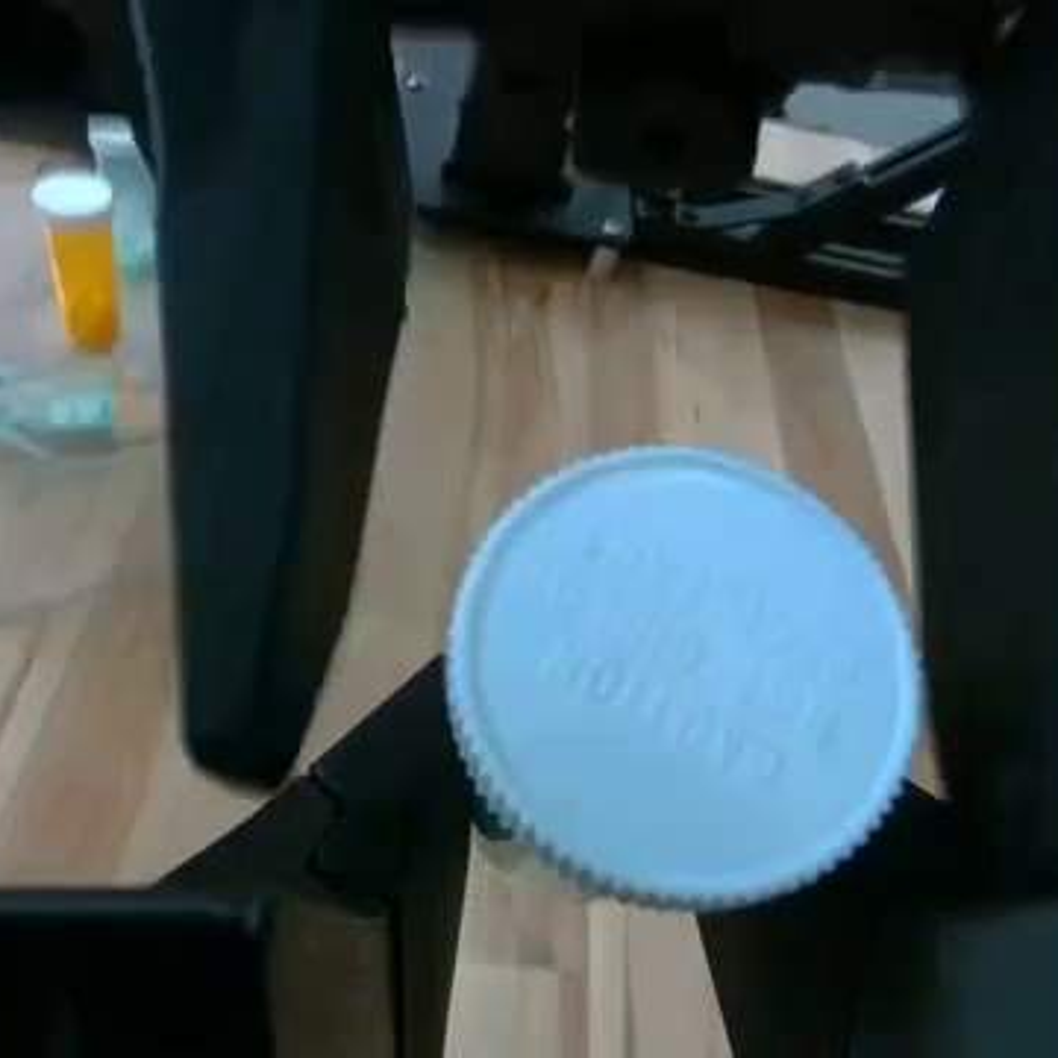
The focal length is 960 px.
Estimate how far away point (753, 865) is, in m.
0.061
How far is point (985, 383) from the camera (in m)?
0.074
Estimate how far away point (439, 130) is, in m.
0.466
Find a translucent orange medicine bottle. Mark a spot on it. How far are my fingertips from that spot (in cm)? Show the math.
Where the fingertips would meet: pixel (582, 703), depth ≈ 11.0 cm
Translucent orange medicine bottle: pixel (72, 195), depth ≈ 33.3 cm
Ahead = object depth − fingertip depth = 33.3 − 11.0 = 22.3 cm
Right of the fingertips ≈ -15.8 cm
Down from the fingertips ≈ -13.9 cm
Total distance = √(ahead² + right² + down²) = √(22.3² + (-15.8)² + (-13.9)²) = 30.7 cm
